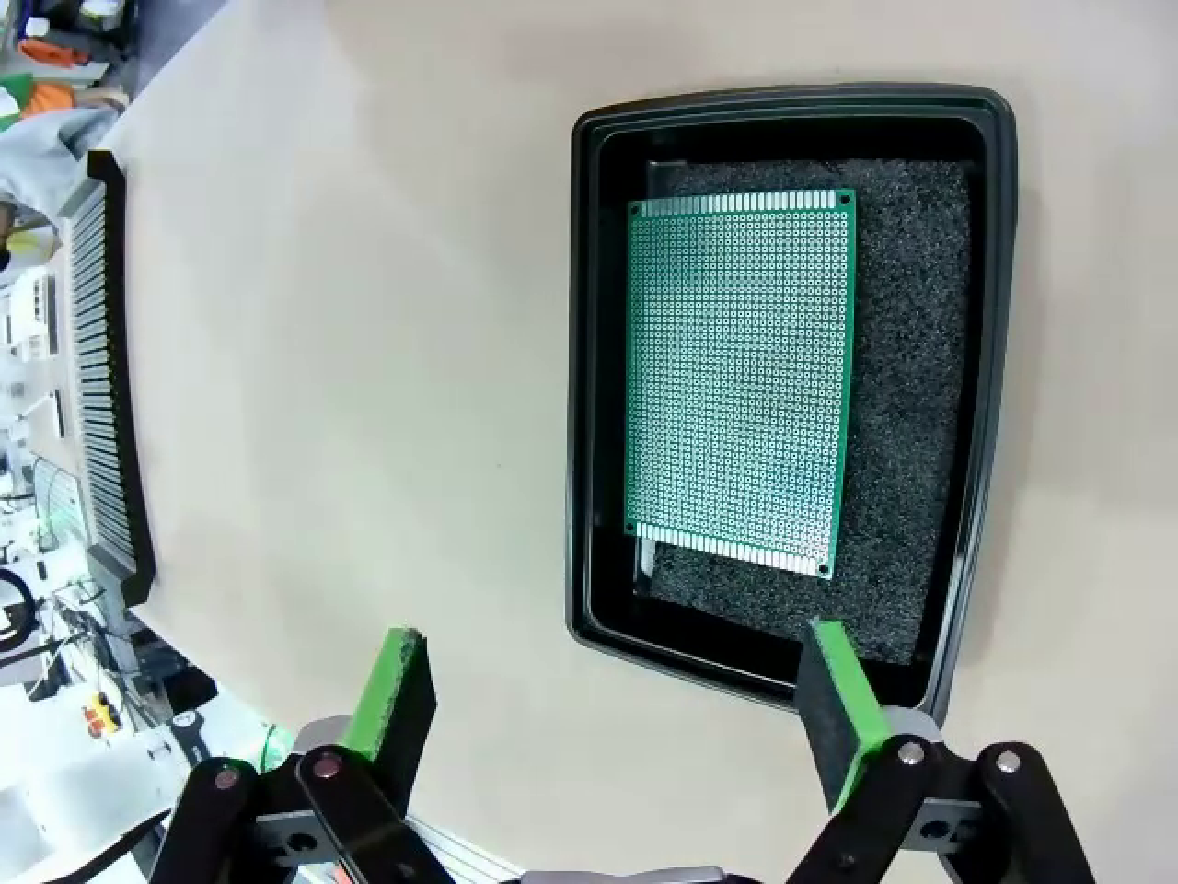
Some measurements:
- the PCB maximum length: 0.121 meters
- camera range to the PCB: 0.209 meters
